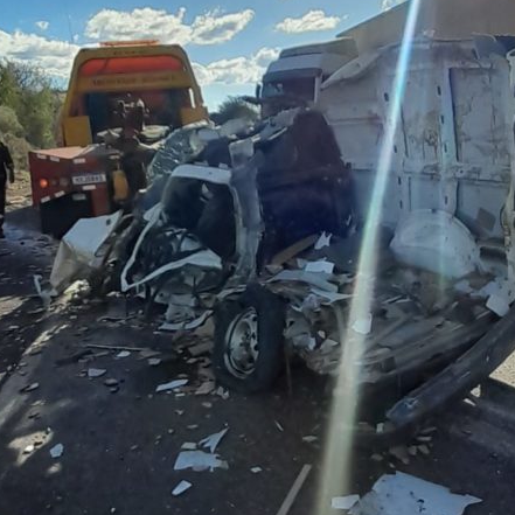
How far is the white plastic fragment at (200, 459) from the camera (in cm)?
283.6
